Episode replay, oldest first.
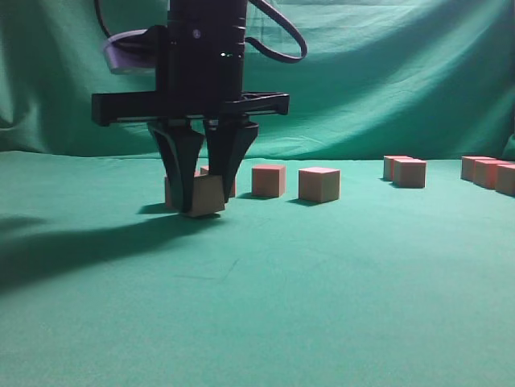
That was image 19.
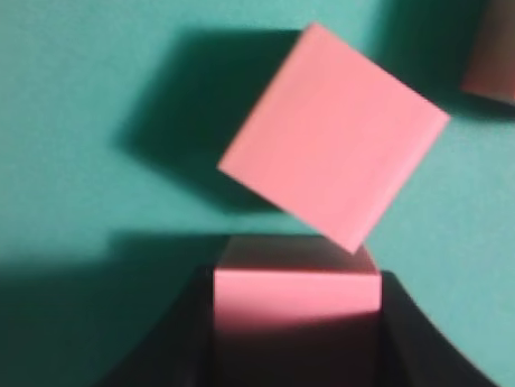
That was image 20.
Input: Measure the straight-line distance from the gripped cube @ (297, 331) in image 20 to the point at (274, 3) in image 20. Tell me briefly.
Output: Looks like 0.071 m.
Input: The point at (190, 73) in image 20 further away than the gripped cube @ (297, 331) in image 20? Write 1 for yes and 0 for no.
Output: 1
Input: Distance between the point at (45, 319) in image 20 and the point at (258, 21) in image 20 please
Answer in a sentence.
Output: It's about 0.086 m.
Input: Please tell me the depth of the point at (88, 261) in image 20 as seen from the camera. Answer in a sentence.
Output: I'd say 0.134 m.
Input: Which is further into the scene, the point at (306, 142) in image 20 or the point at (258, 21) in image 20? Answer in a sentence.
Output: The point at (258, 21) in image 20, it's more distant.
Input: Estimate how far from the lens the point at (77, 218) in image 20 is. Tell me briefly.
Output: About 0.132 m from the camera.
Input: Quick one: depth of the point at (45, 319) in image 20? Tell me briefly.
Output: About 0.137 m.
